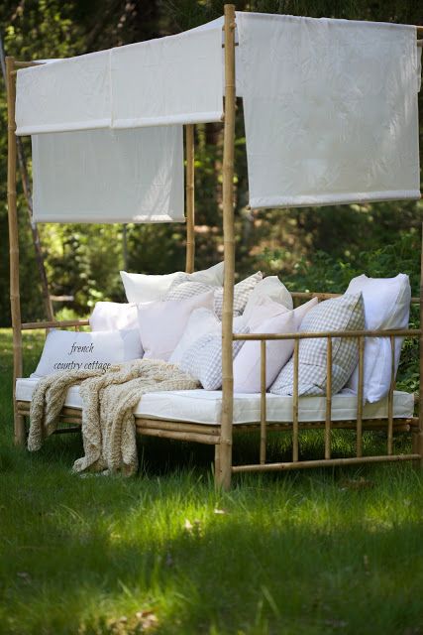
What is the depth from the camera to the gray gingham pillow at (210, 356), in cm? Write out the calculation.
Edge pixels: (220, 331), (196, 379)
Real size across the line of sight: about 23.2 cm
Apparent size = sqrt((220 - 196)^2 + (379 - 331)^2) = 54 px
Focal length: about 1690 px
Depth = focal length * real size / apparent size = 1690 * 23.2 / 54 = 726.1 cm
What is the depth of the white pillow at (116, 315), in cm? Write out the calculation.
Edge pixels: (88, 318), (137, 318)
Real size across the line of sight: about 25.8 cm
Apparent size = 137 - 88 = 49 px
Depth = focal length * real size / apparent size = 1690 * 25.8 / 49 = 889.8 cm
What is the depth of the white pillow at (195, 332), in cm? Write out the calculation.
Edge pixels: (169, 360), (218, 318)
Real size across the line of sight: about 31.1 cm
Apparent size = sqrt((218 - 169)^2 + (360 - 318)^2) = 65 px
Depth = focal length * real size / apparent size = 1690 * 31.1 / 65 = 808.6 cm
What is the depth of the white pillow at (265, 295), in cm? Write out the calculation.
Edge pixels: (243, 313), (292, 303)
Real size across the line of sight: about 23.9 cm
Apparent size = sqrt((292 - 243)^2 + (313 - 303)^2) = 50 px
Depth = focal length * real size / apparent size = 1690 * 23.9 / 50 = 807.8 cm
